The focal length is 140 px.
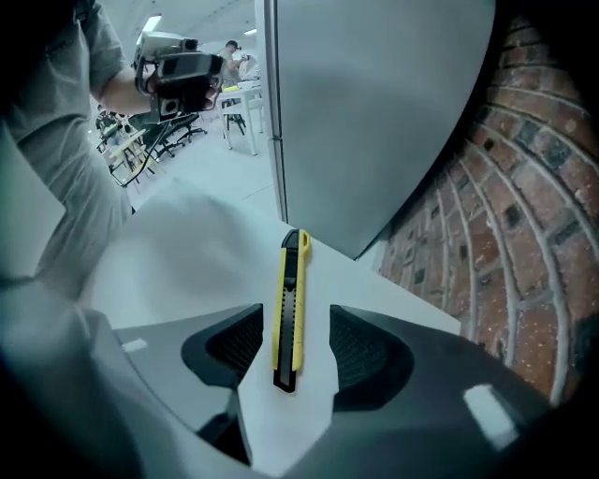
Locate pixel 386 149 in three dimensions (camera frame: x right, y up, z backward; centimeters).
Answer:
(23.9, 24.8, -32.2)

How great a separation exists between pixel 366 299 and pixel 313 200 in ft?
1.811

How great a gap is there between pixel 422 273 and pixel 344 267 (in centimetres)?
27.1

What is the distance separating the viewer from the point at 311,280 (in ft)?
0.521

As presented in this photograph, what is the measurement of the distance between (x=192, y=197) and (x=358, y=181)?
0.484 m

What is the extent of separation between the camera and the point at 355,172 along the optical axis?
434 mm

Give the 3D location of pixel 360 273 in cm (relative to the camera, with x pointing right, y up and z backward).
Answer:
(7.5, -4.5, -16.5)

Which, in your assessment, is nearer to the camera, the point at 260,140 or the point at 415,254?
the point at 415,254

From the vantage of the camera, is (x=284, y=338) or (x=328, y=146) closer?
(x=284, y=338)

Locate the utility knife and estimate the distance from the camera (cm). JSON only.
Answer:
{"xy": [290, 304], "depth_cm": 14.0}

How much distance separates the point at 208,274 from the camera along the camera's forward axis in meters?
0.155

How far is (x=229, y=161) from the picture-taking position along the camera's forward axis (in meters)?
1.656

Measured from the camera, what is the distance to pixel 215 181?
1461 millimetres

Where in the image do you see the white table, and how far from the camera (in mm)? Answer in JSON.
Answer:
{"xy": [186, 252], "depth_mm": 168}

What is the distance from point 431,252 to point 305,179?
1.663 feet

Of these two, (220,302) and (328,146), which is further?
(328,146)

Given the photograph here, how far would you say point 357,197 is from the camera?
509mm

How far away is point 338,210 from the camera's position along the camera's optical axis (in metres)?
0.619

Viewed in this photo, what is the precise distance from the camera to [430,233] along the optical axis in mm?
306
